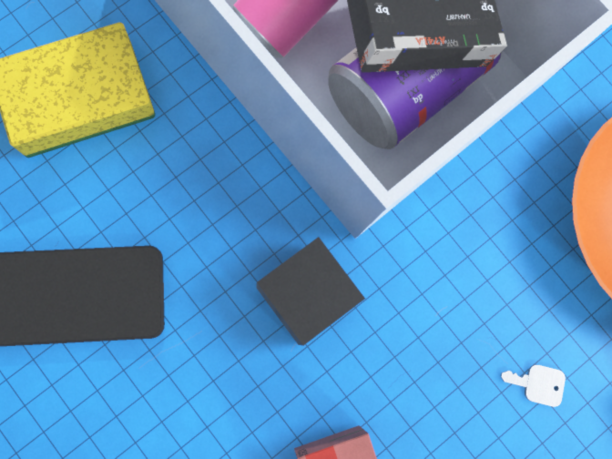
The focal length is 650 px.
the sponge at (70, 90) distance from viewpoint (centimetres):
47
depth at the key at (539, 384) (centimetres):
49
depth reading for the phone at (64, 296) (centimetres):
47
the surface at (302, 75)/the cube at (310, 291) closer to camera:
cube at (310, 291)
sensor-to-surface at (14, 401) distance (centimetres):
46
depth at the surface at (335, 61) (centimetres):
52
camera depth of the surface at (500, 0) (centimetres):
49
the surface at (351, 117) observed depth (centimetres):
50
